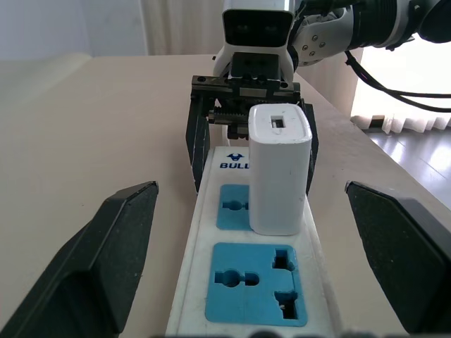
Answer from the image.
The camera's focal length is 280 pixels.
the white charger aperture needed (inches) = 1
